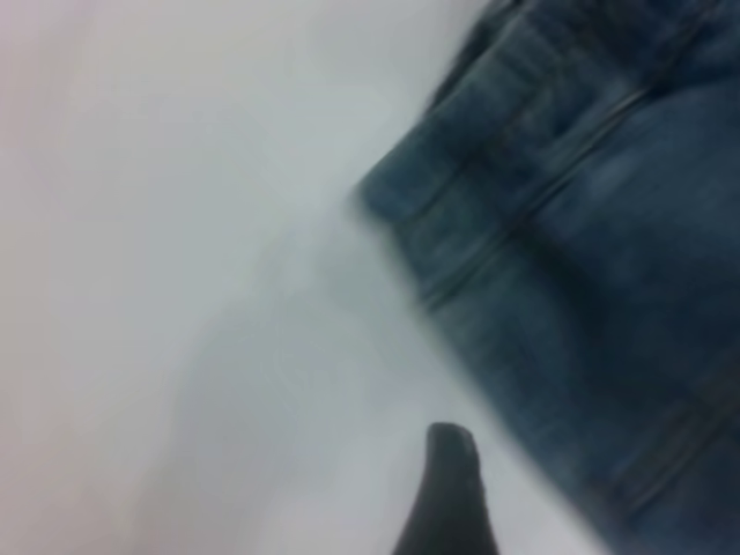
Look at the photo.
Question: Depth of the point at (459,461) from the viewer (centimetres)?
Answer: 10.7

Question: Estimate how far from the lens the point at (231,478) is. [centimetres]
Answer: 34.4

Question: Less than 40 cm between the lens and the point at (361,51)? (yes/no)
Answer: yes

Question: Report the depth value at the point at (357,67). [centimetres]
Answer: 27.4

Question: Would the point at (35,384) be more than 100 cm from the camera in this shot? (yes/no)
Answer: no

